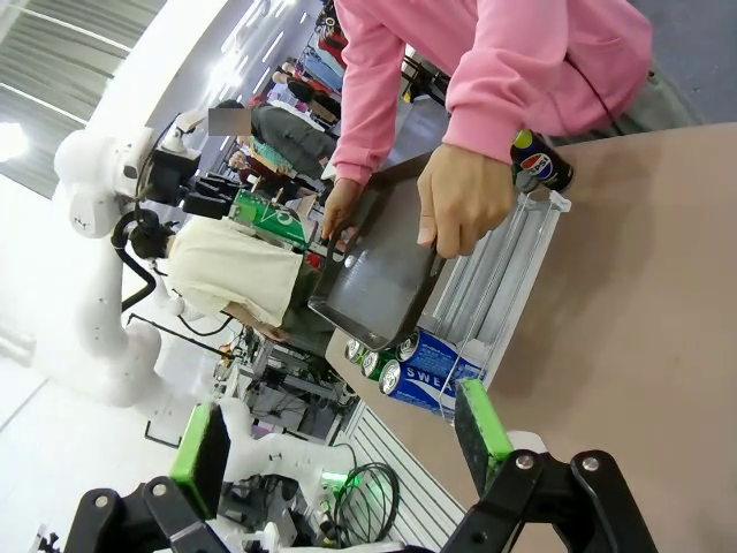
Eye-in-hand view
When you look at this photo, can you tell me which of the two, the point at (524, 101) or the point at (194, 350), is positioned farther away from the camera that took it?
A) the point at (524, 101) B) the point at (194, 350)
B
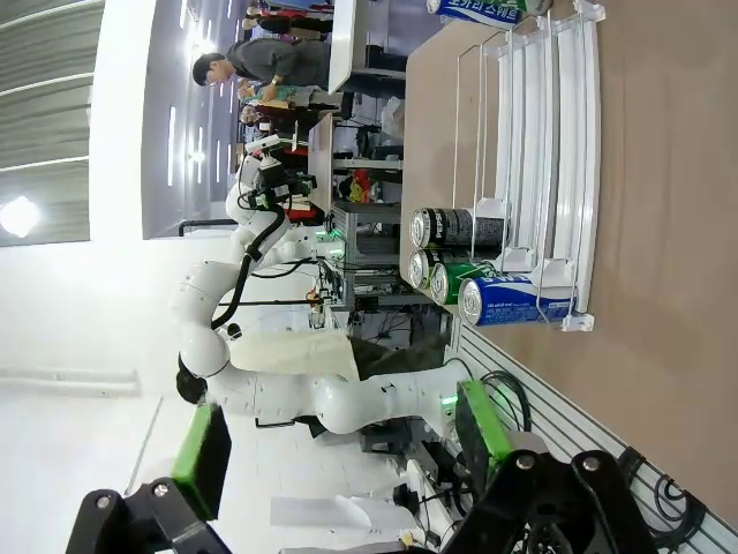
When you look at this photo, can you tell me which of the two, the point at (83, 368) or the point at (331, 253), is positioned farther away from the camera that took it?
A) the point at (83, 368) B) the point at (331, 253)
A
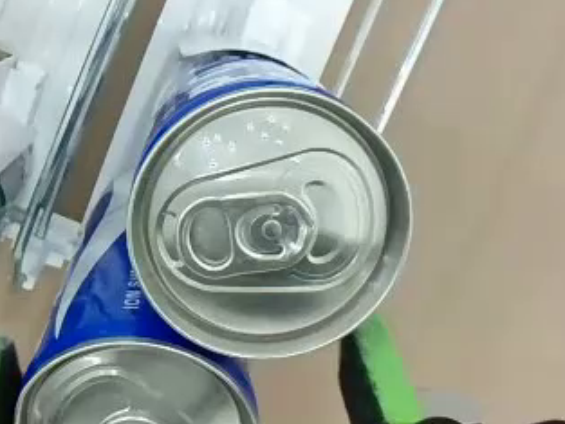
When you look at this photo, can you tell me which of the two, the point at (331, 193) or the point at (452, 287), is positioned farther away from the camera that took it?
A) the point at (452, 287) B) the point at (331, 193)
A
